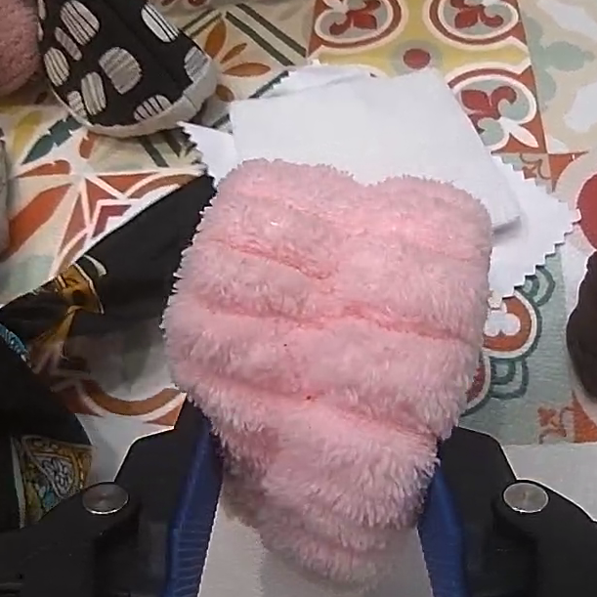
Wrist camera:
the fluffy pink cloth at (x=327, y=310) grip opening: 51 millimeters.
